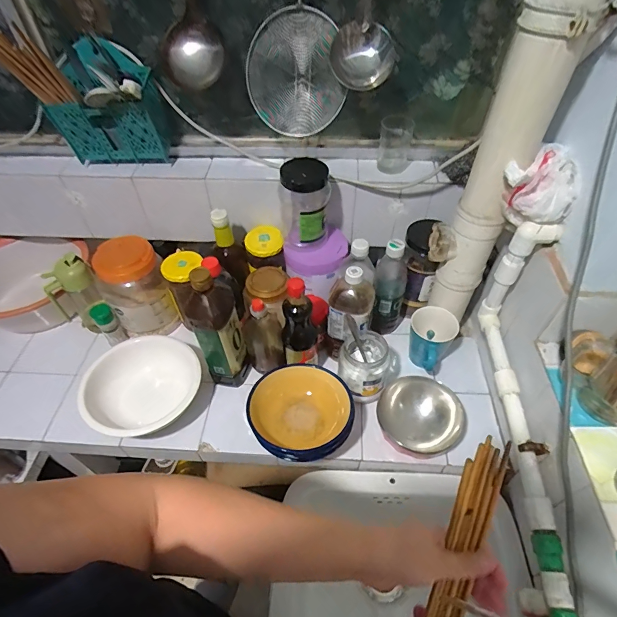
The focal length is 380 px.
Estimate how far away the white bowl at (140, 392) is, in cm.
74.6
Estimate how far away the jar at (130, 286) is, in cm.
82.8
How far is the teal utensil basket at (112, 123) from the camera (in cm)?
70.5
